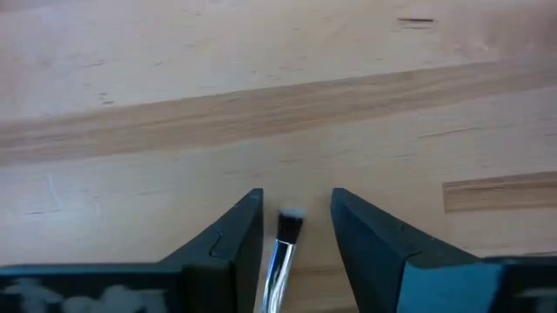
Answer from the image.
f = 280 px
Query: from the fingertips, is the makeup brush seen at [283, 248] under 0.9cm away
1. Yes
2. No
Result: 2. No
